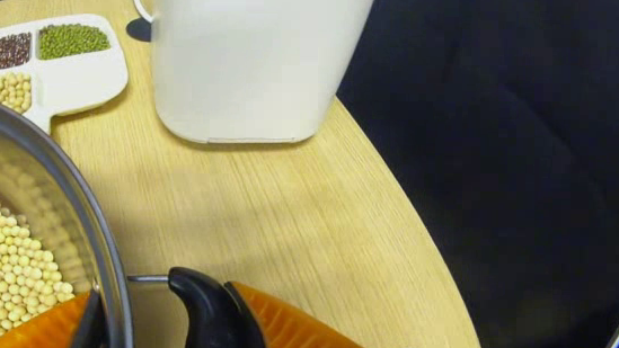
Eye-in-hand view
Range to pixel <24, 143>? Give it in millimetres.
about 114 millimetres

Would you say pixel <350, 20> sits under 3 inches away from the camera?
no

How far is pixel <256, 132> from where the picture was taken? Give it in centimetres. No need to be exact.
about 22 centimetres

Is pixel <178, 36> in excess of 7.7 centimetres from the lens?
yes

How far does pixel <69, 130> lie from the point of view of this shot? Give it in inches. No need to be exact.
about 8 inches

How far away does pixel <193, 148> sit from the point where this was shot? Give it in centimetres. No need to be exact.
about 22 centimetres

